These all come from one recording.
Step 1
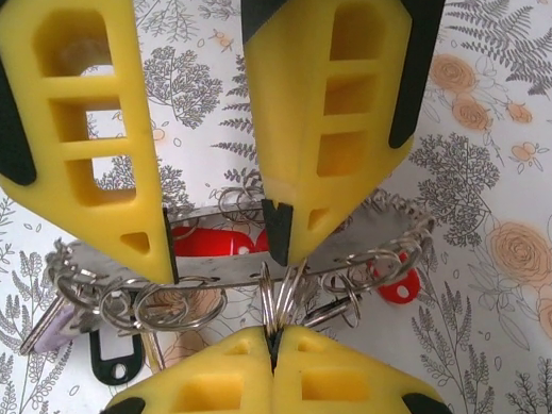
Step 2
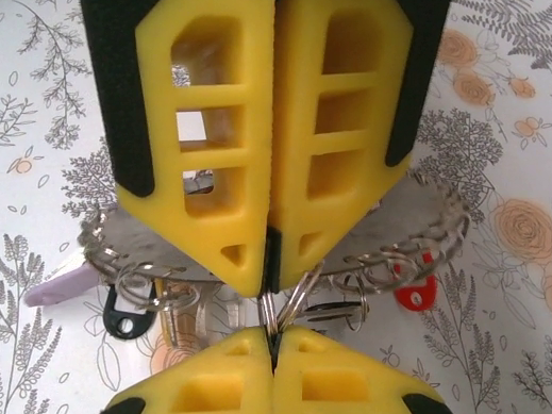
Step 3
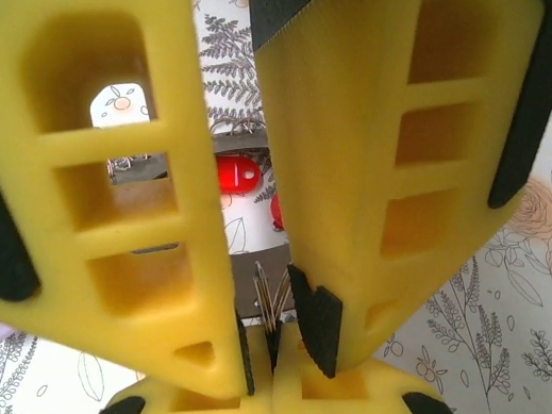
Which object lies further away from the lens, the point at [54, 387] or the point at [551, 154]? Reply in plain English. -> Comparing the point at [54, 387] with the point at [551, 154], the object at greater depth is the point at [551, 154].
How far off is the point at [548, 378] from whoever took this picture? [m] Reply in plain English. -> Relative to the camera, the point at [548, 378] sits at a depth of 0.186 metres.
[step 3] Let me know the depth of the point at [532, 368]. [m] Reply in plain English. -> The camera is separated from the point at [532, 368] by 0.187 metres.
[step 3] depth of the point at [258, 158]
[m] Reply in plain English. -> By my estimate, the point at [258, 158] is 0.219 metres from the camera.
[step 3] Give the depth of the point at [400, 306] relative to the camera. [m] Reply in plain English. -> The camera is separated from the point at [400, 306] by 0.062 metres.
